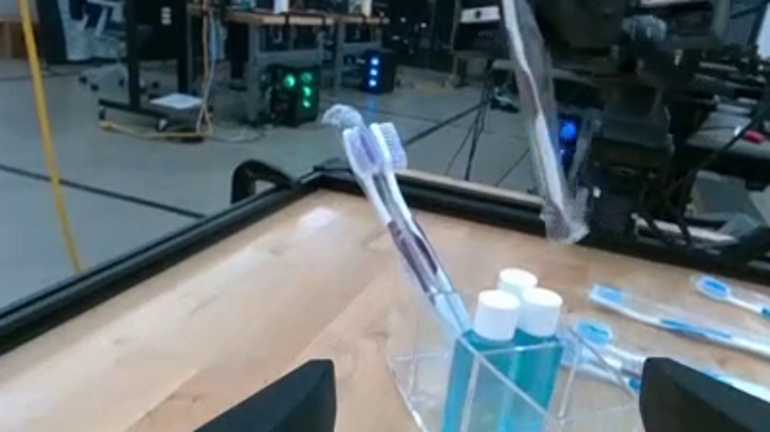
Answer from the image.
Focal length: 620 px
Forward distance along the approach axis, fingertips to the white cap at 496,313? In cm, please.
21.2 centimeters

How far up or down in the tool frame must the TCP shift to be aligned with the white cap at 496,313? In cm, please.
8.1 centimeters down

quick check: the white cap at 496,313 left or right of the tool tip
Right

